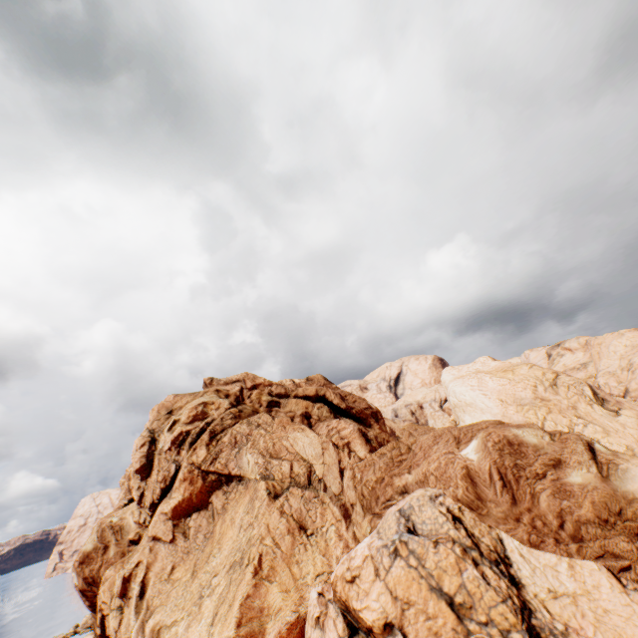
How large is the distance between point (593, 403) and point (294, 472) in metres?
27.7

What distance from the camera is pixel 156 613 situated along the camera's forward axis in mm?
22281

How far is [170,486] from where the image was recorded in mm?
29047

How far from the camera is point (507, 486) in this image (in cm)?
2148

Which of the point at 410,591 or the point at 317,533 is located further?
the point at 317,533

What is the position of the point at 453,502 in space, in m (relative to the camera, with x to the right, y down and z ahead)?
(9.26, 12.70, 22.03)

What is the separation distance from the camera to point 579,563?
19.0m

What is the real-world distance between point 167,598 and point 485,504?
925 inches

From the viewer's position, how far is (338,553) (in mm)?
24359

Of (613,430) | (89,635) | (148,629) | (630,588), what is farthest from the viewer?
(89,635)

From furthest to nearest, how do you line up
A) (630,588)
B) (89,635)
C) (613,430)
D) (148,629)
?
1. (89,635)
2. (613,430)
3. (148,629)
4. (630,588)

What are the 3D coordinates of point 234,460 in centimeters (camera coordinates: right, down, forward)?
(-788, 1320, 2984)

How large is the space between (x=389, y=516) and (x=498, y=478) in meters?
7.97

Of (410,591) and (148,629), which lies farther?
(148,629)

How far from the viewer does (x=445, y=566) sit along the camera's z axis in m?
18.6

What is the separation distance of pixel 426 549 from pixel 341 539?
27.2 ft

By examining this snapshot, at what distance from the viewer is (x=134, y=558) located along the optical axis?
2505 cm

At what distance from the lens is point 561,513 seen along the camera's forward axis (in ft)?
66.0

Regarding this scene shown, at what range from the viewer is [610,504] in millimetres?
19938

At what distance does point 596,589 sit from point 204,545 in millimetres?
26165

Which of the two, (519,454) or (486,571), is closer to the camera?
(486,571)

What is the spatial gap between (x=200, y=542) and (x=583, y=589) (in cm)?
2601

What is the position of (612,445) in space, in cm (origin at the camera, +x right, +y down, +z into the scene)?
(2371, 1019, 2577)
